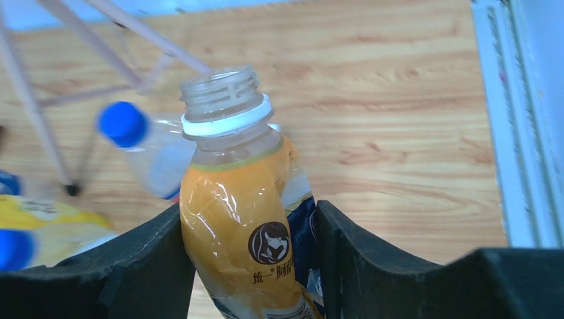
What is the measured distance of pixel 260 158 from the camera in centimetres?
10.9

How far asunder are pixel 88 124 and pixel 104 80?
86mm

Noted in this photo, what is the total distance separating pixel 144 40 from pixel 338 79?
0.355 meters

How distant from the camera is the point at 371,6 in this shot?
49.7cm

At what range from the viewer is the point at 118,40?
1.874ft

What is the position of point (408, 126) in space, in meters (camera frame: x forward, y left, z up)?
(0.421, -0.166, 0.043)

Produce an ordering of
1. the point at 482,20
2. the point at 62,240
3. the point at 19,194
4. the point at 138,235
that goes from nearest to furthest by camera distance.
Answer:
1. the point at 138,235
2. the point at 62,240
3. the point at 19,194
4. the point at 482,20

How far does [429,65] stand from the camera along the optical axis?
0.446 m

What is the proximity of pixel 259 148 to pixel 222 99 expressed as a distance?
0.82 inches

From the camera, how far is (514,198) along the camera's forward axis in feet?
1.258

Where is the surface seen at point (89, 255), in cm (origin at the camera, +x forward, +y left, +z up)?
(7.7, 4.9, -2.4)

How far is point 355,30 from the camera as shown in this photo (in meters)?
0.487

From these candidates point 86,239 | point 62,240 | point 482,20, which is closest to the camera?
point 62,240

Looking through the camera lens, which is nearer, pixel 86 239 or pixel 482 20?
pixel 86 239

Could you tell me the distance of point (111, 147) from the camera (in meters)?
0.492

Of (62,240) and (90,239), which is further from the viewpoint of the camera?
(90,239)

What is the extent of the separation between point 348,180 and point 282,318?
30.9cm

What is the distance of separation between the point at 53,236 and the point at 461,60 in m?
0.506

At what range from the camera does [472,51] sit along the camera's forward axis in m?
0.442

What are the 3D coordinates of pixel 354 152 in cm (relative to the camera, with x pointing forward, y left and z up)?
(42.1, -9.6, 0.9)

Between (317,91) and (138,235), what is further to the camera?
(317,91)

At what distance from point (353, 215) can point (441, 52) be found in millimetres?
262

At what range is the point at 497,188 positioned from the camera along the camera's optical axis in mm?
376
